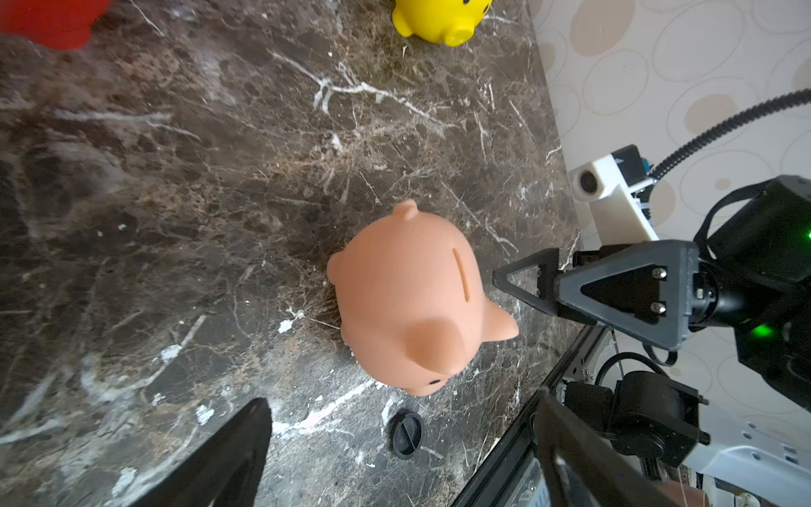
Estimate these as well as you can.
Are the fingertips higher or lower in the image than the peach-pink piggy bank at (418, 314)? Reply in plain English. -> In the image, the fingertips appear lower than the peach-pink piggy bank at (418, 314).
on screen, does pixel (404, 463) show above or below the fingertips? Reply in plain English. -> In the 2D image, pixel (404, 463) is below the fingertips.
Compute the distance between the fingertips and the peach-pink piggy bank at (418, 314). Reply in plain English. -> Approximately 7 centimetres.
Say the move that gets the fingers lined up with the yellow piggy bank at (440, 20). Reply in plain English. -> Move 4 centimetres right and 15 centimetres up.
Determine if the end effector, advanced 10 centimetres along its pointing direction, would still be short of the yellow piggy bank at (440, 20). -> Yes
